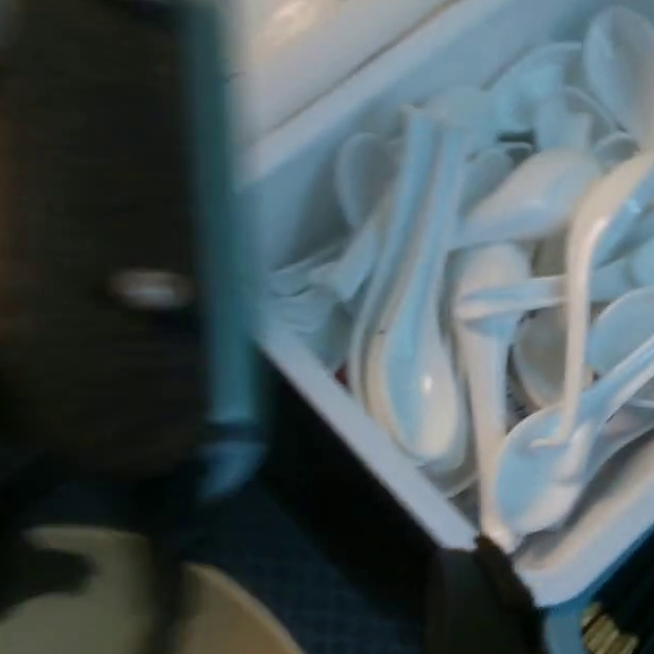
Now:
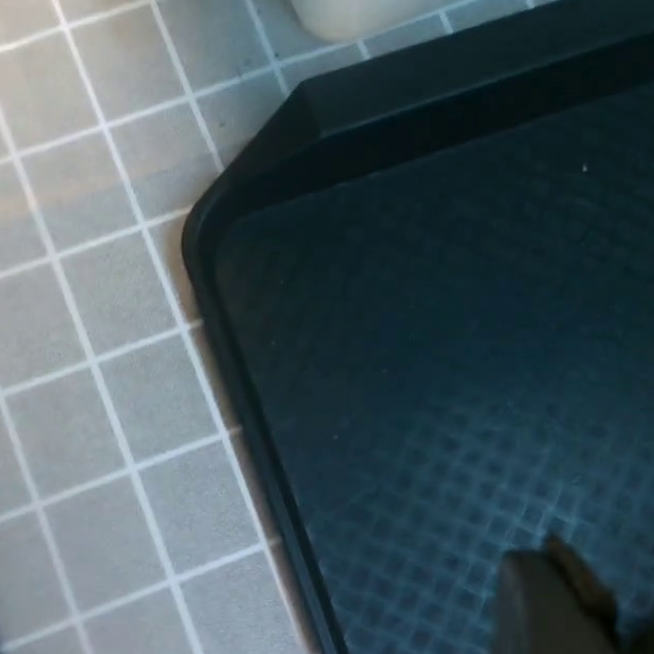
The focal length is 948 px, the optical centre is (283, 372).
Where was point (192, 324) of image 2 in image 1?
out of view
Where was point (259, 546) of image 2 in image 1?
out of view
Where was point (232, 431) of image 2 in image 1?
out of view
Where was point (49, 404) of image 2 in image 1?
out of view
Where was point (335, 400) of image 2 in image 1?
out of view
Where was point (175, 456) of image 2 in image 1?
out of view
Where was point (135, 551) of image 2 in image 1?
out of view
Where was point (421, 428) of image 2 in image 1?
out of view
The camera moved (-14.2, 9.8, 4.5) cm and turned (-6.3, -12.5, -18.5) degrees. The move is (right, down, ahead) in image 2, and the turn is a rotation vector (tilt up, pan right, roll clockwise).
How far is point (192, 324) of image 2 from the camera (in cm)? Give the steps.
Match in image 1: out of view, so can't triangulate
Estimated depth: about 39.7 cm
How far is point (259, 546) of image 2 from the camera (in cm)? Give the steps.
Match in image 1: out of view, so can't triangulate
Estimated depth: about 38.3 cm
